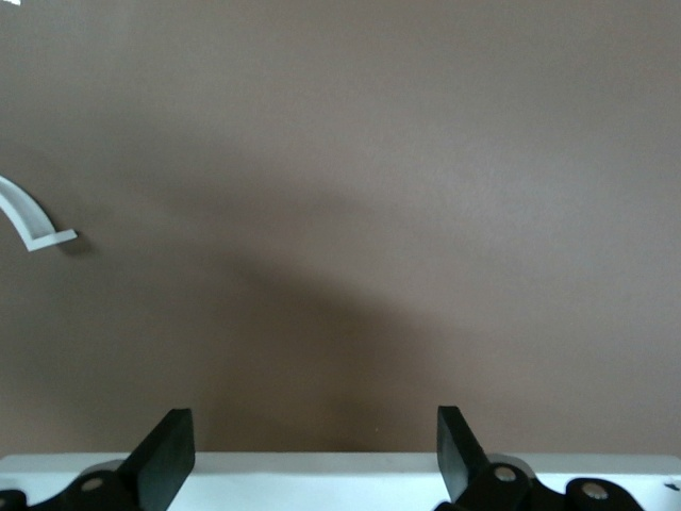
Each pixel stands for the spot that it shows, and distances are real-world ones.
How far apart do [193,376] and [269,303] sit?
97 mm

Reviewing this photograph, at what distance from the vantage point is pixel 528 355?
0.361 meters

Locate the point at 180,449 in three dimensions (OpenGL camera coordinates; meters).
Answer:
(-0.055, -0.064, -0.138)

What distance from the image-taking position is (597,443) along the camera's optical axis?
0.377 m

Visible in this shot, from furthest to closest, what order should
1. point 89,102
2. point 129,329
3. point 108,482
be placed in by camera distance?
point 129,329
point 89,102
point 108,482

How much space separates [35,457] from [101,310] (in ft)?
0.742

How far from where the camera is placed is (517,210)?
0.338 m

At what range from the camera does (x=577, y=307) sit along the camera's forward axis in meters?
0.353

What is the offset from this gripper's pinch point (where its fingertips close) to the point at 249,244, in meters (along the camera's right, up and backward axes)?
(-0.068, 0.075, -0.179)

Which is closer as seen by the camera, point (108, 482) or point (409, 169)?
point (108, 482)

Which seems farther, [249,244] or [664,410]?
[664,410]

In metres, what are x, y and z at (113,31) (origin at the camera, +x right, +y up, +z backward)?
(-0.176, 0.175, -0.312)

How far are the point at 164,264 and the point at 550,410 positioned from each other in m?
0.364

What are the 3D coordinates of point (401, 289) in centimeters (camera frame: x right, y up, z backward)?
(4.9, -2.4, -35.0)

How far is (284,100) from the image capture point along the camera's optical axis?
0.322 m

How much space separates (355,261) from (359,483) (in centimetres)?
21.4

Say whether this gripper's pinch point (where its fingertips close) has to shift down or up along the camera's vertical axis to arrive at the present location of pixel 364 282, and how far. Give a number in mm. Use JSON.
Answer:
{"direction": "up", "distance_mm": 43}

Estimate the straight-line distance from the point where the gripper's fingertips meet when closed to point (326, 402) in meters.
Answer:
0.216

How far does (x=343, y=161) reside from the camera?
0.331 m

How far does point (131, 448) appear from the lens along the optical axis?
378 millimetres

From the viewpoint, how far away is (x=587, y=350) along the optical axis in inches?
14.19

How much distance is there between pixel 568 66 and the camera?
0.317 metres

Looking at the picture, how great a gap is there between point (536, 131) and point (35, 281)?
1.427ft

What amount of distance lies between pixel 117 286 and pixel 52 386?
0.378 feet

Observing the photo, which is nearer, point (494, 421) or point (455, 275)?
point (455, 275)

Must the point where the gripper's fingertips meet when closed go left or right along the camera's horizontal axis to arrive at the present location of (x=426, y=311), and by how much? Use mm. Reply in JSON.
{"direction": "right", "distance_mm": 81}

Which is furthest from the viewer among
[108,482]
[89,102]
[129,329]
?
[129,329]
